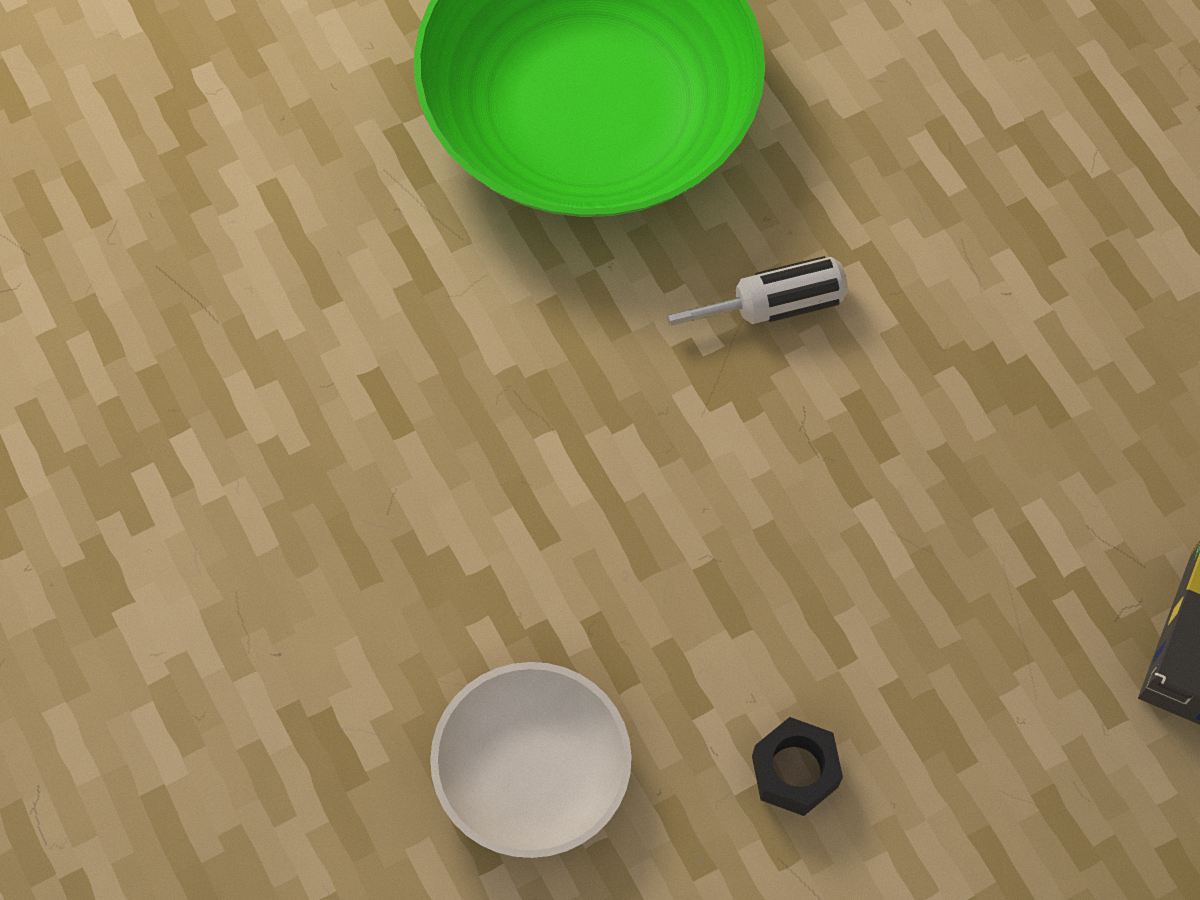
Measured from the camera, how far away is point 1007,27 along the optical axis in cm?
104.3

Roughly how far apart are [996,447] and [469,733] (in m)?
0.26

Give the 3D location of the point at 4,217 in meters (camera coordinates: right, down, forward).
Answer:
(-0.267, -0.104, 0.996)

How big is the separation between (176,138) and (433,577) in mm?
245

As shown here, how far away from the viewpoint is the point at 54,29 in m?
1.03

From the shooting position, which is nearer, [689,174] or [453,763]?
[453,763]

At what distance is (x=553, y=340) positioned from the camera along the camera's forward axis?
38.41 inches

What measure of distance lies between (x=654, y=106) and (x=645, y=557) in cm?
21.9

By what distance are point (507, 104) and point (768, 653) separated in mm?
284

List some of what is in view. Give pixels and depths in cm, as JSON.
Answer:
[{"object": "nut", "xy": [809, 742], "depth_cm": 89.4}]

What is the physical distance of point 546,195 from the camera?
987 mm

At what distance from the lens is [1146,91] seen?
1.03 meters

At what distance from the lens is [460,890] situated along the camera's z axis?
0.88 meters

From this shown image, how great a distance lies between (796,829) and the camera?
892 mm

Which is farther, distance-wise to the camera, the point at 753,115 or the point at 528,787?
the point at 753,115

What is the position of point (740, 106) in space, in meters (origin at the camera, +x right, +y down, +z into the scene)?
(0.063, -0.153, 0.993)

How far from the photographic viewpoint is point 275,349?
3.189 feet
